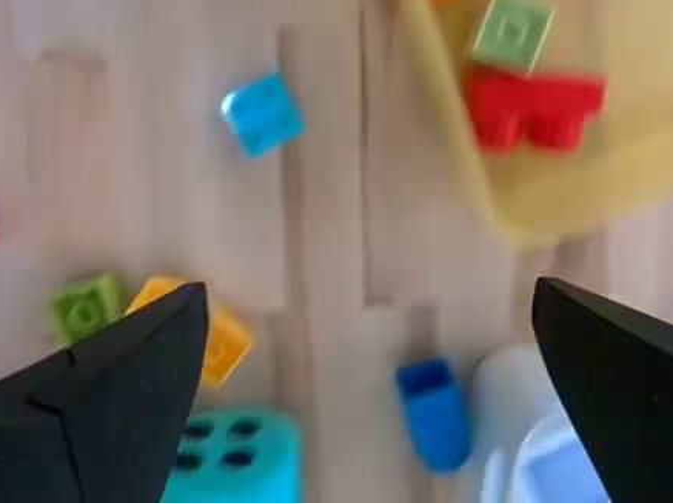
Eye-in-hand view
Claim one: the teal die @ <236, 466> sits left of the green block @ <513, 31>. Claim two: the teal die @ <236, 466> sits right of the green block @ <513, 31>. Which claim is false, the first claim or the second claim?

the second claim

Suppose a tracker confused the two and placed the teal die @ <236, 466> at the green block @ <513, 31>'s location. In the image, is its error toward the right or left?

right

Which direction of camera yaw, left or right, would bring the yellow block @ <230, 336> closer to the middle of the image?

left

